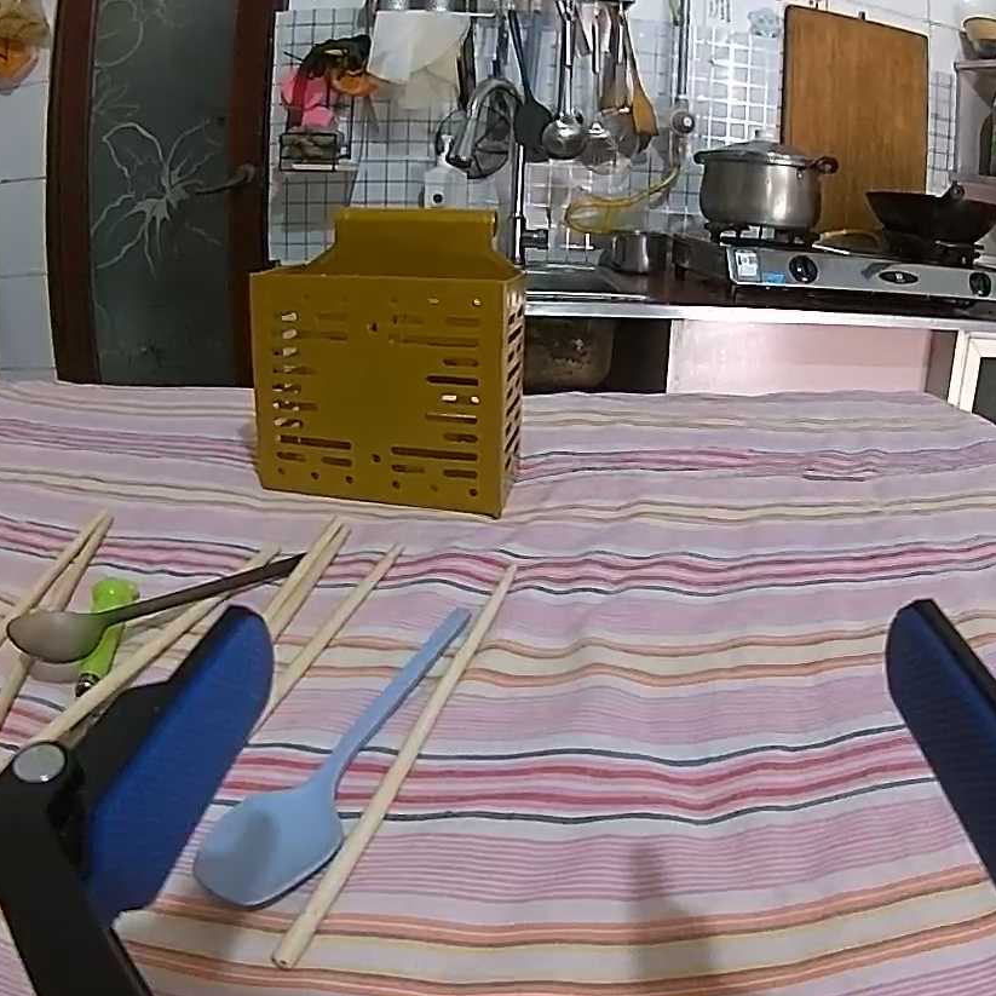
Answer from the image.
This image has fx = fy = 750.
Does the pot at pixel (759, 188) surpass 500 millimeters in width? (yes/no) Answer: no
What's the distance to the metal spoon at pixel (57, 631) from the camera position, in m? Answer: Close to 0.224 meters.
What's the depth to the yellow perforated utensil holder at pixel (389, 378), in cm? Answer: Roughly 40.3 centimeters.
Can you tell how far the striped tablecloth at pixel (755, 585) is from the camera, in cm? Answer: 33.6 centimeters.
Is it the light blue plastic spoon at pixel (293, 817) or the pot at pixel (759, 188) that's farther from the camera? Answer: The pot is the farther one.
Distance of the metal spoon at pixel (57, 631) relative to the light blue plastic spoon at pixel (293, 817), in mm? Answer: 126 millimeters or so.
